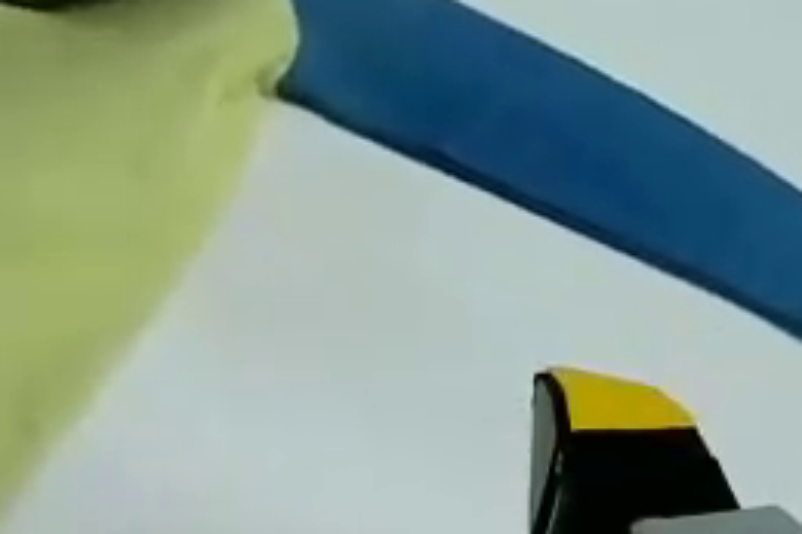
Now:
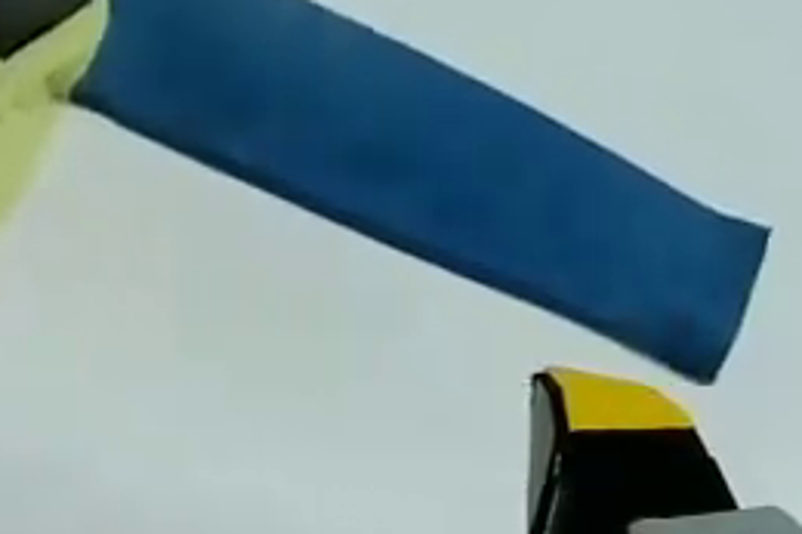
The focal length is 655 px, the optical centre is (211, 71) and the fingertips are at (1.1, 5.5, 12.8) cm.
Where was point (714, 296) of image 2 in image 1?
out of view
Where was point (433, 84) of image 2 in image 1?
[603, 94]
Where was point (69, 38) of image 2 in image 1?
[262, 37]
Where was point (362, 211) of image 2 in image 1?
[567, 210]
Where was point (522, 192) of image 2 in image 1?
[693, 197]
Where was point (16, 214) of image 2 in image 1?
[234, 207]
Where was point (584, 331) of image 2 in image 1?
[758, 320]
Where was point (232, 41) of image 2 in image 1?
[425, 49]
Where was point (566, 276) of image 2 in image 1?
[739, 272]
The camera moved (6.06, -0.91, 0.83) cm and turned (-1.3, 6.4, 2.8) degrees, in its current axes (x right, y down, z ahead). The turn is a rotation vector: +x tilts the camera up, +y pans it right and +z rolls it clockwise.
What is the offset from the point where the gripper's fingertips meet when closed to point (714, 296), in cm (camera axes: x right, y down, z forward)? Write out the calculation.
Same point in image 1: out of view, so can't triangulate
Depth by eye ~ 18.1 cm
Right of the camera ~ 18.9 cm
Down from the camera ~ 8.4 cm
Offset = (right, down, depth) - fingertips = (18.9, 8.4, 18.1) - (1.1, 5.5, 12.8) = (17.8, 2.9, 5.3) cm
Between the fingers? no
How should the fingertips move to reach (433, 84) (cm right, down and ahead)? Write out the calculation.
Same point in image 1: (603, 94)
Lens distortion: too large to triangulate
Depth by eye ~ 29.9 cm
Right of the camera ~ 10.6 cm
Down from the camera ~ 0.6 cm
Offset = (right, down, depth) - fingertips = (10.6, 0.6, 29.9) - (1.1, 5.5, 12.8) = (9.5, -4.9, 17.1) cm
Between the fingers? no
